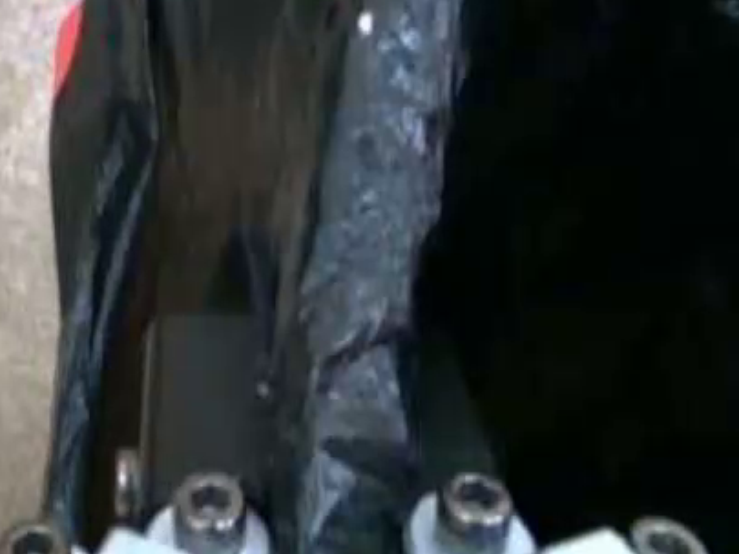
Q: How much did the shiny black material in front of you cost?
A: I can't tell its price from a photo.
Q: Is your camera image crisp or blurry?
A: Rather blurry
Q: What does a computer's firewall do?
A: Filters network traffic
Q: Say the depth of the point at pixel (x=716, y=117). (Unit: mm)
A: 207 millimetres
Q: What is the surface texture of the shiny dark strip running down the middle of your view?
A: Wrinkled and crinkly
